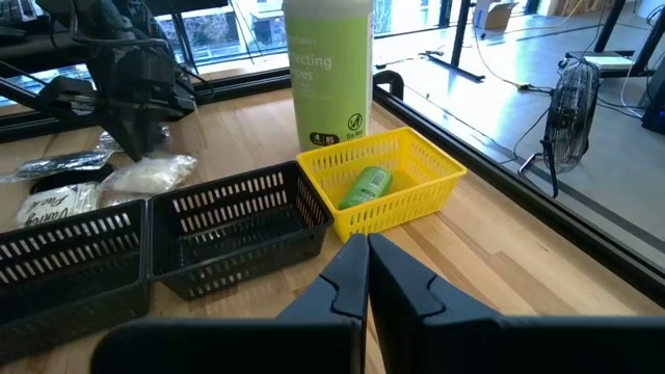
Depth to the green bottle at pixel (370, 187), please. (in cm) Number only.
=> 37.7
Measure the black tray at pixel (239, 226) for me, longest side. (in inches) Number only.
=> 6.0
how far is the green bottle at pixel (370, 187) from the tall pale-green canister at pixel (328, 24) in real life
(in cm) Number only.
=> 18.0
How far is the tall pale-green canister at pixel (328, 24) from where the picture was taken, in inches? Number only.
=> 14.1
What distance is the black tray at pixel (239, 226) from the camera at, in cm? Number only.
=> 36.8
